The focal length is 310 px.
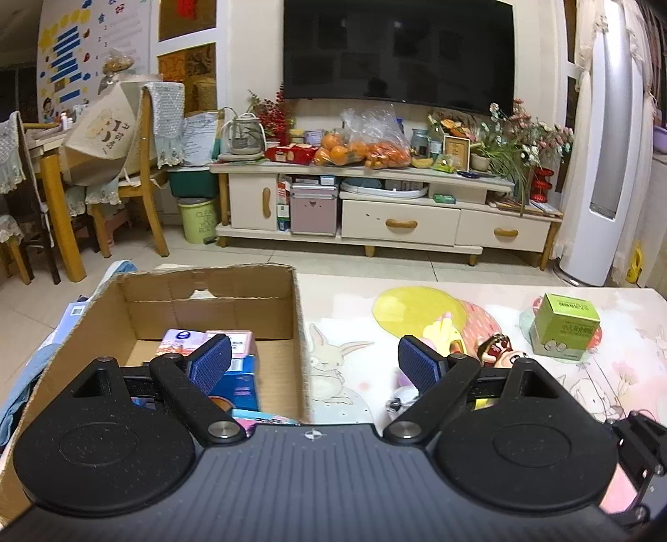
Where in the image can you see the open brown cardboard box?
(298, 334)

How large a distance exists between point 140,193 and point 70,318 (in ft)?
3.754

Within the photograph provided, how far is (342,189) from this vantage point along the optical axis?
1.348 meters

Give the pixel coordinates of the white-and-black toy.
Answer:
(402, 396)

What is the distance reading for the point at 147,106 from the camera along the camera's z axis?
3.591 feet

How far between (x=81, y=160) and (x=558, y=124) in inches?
90.38

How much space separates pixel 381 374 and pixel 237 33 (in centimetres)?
168.3

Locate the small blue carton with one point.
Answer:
(242, 382)

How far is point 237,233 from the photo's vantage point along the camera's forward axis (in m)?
1.463

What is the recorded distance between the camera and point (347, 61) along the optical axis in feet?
4.128

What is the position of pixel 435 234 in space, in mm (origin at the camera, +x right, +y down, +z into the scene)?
(524, -159, 1343)

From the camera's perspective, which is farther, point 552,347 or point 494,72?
point 494,72

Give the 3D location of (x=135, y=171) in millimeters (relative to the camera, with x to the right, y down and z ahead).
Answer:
(-841, -463, 1264)

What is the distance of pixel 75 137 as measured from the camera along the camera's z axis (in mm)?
948

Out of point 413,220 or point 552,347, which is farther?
point 413,220

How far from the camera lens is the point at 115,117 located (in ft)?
3.404

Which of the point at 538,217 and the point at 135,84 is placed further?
the point at 538,217

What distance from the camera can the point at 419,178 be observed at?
124.4 centimetres

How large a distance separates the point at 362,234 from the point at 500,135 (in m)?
0.857

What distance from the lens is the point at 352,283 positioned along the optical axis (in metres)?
0.485
